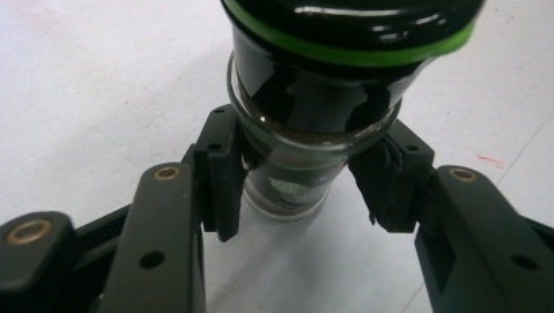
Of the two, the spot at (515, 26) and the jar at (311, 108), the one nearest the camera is the jar at (311, 108).
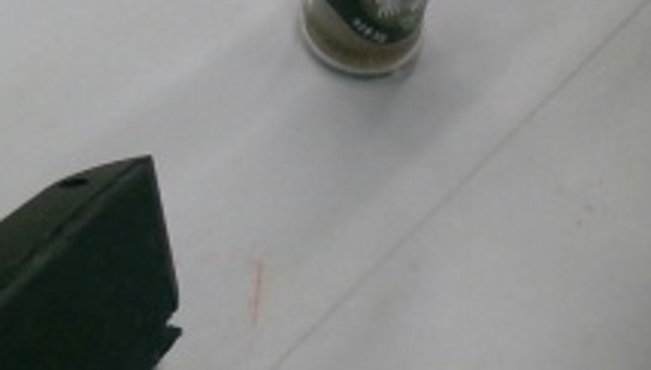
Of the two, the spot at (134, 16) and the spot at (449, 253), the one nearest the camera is the spot at (449, 253).
